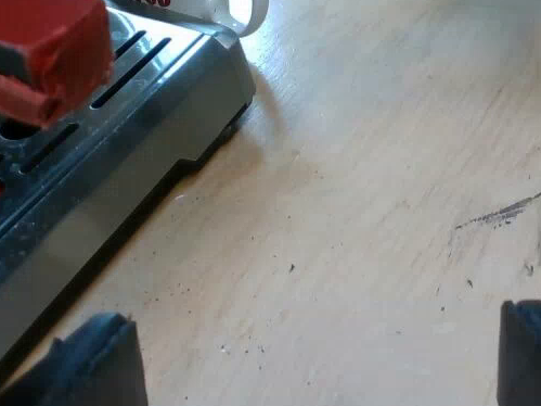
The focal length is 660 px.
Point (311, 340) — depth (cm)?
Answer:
28.9 cm
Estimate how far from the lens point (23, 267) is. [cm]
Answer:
26.2 cm
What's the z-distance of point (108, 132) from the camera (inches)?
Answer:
11.9 in
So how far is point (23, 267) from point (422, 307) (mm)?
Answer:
171 mm
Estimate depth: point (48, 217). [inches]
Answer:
10.8 in
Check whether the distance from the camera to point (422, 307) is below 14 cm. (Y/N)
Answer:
N
